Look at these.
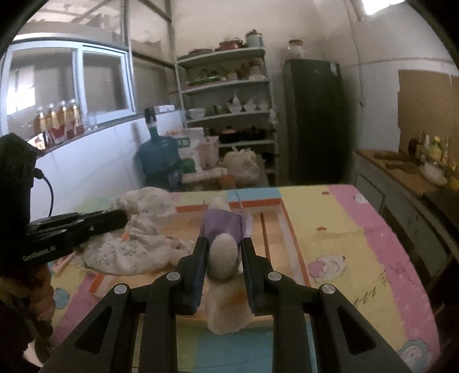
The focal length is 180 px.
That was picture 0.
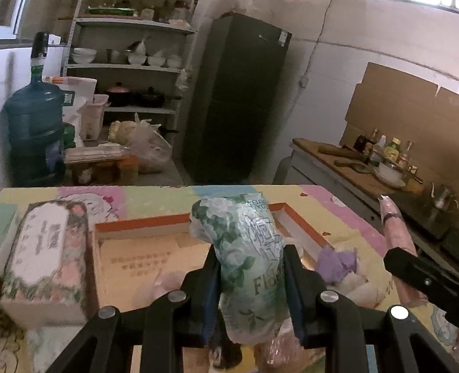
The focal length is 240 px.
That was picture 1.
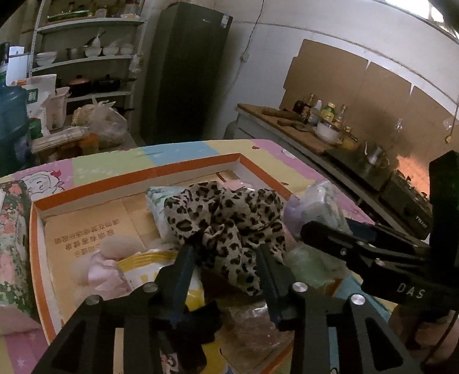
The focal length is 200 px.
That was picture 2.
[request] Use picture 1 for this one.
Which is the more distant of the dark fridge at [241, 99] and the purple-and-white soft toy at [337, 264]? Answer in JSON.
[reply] {"answer": "dark fridge"}
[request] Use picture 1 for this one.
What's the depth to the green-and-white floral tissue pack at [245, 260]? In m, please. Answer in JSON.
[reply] {"answer_m": 0.10}
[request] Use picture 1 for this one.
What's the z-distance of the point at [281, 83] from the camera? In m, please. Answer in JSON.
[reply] {"answer_m": 2.04}
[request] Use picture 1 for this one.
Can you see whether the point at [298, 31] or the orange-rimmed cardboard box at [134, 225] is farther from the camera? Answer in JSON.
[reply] {"answer": "point at [298, 31]"}
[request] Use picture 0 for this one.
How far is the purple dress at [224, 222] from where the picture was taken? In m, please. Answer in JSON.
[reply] {"answer_m": 0.12}
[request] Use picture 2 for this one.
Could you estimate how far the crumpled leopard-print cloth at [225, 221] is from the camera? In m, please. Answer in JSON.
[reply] {"answer_m": 0.14}
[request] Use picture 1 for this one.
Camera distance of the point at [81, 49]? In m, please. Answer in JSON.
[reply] {"answer_m": 1.28}
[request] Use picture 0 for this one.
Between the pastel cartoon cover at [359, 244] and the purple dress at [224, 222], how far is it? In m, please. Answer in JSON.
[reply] {"answer_m": 0.25}
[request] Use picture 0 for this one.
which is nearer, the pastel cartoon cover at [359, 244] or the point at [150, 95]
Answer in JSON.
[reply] {"answer": "pastel cartoon cover at [359, 244]"}
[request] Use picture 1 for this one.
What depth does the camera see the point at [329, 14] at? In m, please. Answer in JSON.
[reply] {"answer_m": 1.47}
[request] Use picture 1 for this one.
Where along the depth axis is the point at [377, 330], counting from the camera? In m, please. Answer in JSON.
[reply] {"answer_m": 0.06}
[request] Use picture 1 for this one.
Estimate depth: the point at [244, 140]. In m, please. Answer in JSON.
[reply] {"answer_m": 2.05}
